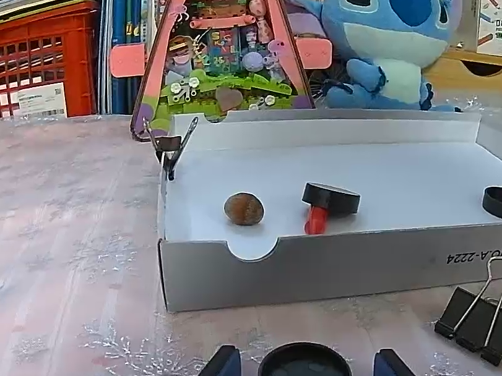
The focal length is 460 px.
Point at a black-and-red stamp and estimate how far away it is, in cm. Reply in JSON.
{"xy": [328, 203], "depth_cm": 26.6}
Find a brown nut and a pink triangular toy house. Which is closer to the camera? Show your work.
Brown nut: at (242, 209), depth ≈ 25.9 cm
Pink triangular toy house: at (225, 24), depth ≈ 40.5 cm
Comparison: 25.9 < 40.5
Closer: brown nut
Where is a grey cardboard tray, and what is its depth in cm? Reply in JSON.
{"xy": [407, 261], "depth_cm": 20.8}
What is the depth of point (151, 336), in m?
0.180
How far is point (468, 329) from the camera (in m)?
0.187
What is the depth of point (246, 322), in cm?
19.3
